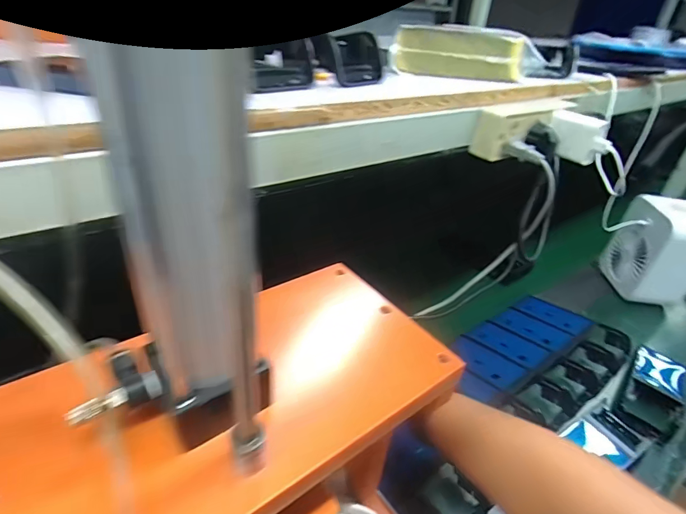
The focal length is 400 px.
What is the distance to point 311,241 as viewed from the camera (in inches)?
22.05

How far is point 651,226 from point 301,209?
871mm

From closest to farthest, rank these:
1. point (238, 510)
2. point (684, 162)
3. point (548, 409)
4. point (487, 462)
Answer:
point (238, 510), point (487, 462), point (548, 409), point (684, 162)

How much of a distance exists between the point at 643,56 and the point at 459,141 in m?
0.798

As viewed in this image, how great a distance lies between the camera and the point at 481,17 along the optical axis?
1778 millimetres

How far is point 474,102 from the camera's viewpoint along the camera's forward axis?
42.9 centimetres

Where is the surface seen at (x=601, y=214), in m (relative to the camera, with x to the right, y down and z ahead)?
(0.564, -0.092, 0.868)

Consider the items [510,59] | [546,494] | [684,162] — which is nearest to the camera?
[546,494]

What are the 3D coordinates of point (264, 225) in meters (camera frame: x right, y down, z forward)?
(-0.110, -0.044, 0.558)

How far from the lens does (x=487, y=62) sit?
522 mm

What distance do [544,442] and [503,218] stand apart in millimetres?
258

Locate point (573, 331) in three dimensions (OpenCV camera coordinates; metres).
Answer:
(0.448, 0.144, 0.772)

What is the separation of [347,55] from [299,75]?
109 mm

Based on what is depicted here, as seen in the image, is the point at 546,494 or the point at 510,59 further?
the point at 510,59

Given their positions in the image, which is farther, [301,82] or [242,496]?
[301,82]

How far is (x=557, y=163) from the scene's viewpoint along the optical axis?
0.550m

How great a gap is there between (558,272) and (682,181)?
0.688m

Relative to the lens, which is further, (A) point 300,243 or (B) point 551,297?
(B) point 551,297

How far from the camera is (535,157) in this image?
423 millimetres

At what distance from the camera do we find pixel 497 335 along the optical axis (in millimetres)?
777

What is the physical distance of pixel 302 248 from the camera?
561 millimetres

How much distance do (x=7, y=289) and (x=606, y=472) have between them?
40.9 centimetres

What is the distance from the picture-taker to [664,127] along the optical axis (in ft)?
5.059
